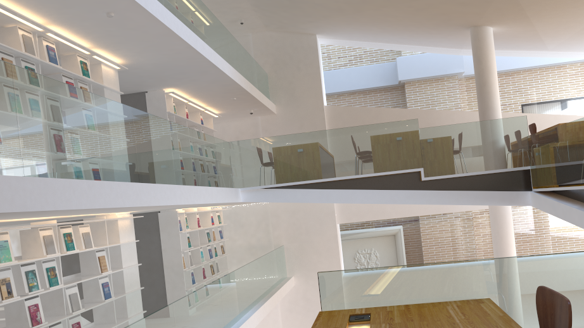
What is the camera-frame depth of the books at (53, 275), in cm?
577.5
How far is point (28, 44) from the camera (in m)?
5.770
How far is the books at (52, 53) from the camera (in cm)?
620.5
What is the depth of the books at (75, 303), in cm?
613.6
